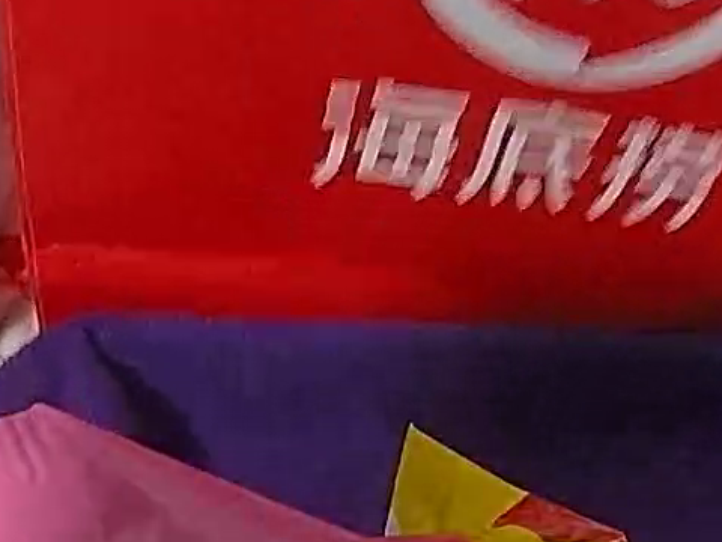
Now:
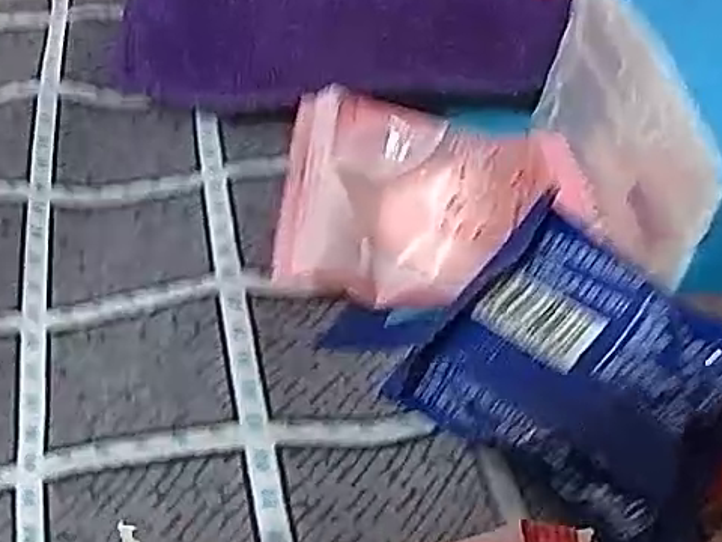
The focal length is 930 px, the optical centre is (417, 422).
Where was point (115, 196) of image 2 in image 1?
out of view
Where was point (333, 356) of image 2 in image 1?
out of view
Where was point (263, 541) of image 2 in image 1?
out of view
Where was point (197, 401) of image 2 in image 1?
out of view
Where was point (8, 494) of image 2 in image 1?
out of view
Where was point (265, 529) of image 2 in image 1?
out of view
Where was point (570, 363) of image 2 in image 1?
out of view
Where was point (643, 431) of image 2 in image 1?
out of view
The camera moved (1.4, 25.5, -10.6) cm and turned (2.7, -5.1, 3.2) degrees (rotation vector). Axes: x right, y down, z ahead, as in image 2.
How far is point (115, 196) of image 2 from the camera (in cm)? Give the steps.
In image 1: out of view, so can't triangulate
Depth by eye ≈ 20.3 cm
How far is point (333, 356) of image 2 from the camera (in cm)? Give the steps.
In image 1: out of view, so can't triangulate
Depth by eye ≈ 18.2 cm
